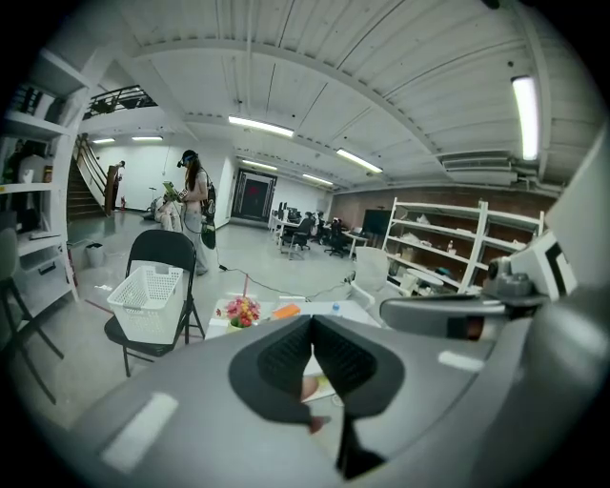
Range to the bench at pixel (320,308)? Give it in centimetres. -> Depth: 92.4 centimetres.
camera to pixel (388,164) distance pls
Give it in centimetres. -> 322.3 centimetres.
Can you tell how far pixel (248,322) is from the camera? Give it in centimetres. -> It's 50.2 centimetres away.
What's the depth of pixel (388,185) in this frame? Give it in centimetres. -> Close to 407.1 centimetres.
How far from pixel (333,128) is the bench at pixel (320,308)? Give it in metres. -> Straight line: 3.141 metres.
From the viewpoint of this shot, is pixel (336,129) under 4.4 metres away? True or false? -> true
